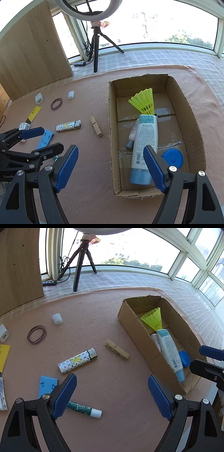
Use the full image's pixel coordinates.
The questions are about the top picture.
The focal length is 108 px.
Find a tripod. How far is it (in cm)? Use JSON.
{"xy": [96, 47], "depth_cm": 36.2}
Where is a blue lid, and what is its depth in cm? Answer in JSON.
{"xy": [173, 158], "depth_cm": 17.9}
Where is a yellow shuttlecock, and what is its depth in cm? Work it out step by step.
Pixel: (144, 101)
Edge pixels: (131, 104), (154, 101)
Apparent size = sqrt((154 - 131)**2 + (104 - 101)**2) = 23 px
Physical size ~ 5.4 cm
Distance from the camera = focal length * physical size / apparent size = 108 * 5.4 / 23 = 25.4 cm
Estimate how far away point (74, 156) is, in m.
0.101
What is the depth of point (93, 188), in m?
0.202
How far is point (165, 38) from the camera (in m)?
0.420
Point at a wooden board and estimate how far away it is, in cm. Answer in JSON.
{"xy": [29, 58], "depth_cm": 34.9}
